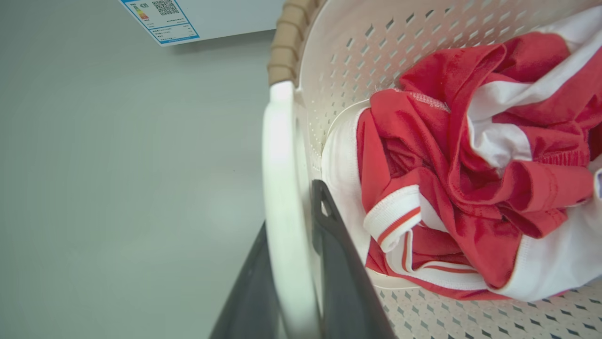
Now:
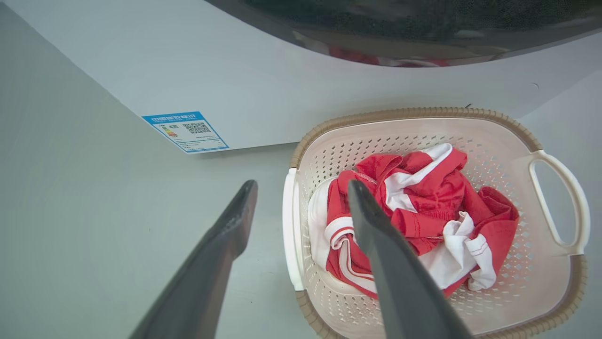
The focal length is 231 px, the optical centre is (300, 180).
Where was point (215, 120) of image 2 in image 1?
out of view
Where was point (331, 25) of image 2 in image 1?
out of view
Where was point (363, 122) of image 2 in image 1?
out of view
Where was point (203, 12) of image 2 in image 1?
out of view
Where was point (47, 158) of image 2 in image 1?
out of view
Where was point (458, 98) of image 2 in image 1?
out of view
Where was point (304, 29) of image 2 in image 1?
out of view
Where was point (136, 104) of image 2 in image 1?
out of view
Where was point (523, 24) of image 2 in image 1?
out of view
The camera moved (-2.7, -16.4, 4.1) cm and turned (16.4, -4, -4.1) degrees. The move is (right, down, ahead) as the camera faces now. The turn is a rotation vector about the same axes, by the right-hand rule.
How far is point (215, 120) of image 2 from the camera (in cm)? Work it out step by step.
In image 1: out of view, so can't triangulate
Depth by eye: about 30.0 cm
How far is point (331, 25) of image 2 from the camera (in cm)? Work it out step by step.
In image 1: out of view, so can't triangulate
Depth by eye: about 15.5 cm
